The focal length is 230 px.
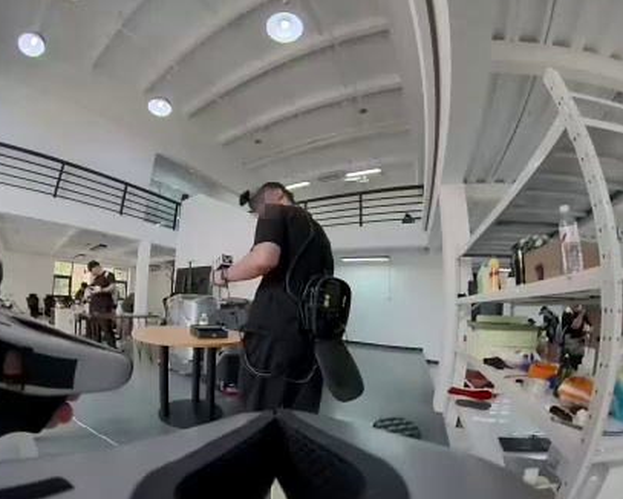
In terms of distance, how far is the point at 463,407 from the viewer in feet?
4.46

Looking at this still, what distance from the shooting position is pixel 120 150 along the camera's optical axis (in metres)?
4.36

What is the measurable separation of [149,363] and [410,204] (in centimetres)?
562.5

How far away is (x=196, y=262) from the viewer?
4680 millimetres

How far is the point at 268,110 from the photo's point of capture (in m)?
5.48

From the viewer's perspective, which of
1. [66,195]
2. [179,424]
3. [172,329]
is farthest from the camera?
[66,195]

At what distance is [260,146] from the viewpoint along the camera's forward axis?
6614 mm

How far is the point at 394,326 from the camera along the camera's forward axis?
17.158 ft

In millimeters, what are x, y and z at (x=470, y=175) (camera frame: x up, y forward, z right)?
(911, 2524, 1845)

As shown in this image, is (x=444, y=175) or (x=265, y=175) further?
(x=265, y=175)

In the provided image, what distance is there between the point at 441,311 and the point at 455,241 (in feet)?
11.22

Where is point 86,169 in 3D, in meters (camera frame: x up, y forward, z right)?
(1.937, 3.485, -4.479)

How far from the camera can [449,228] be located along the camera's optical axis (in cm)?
223.3

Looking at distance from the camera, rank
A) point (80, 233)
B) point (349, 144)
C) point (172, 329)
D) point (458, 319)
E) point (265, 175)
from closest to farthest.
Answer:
1. point (172, 329)
2. point (458, 319)
3. point (80, 233)
4. point (349, 144)
5. point (265, 175)

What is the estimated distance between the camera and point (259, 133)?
6.10 m

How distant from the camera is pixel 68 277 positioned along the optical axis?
5701mm

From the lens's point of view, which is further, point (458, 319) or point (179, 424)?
point (458, 319)

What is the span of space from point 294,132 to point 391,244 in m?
3.88

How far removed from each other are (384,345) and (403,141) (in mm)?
5294

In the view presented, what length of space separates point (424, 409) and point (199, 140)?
7.60 metres

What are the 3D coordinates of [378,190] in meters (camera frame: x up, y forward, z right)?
(1.274, 5.045, 1.440)

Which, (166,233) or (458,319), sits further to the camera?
(166,233)

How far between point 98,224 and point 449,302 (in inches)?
245.30
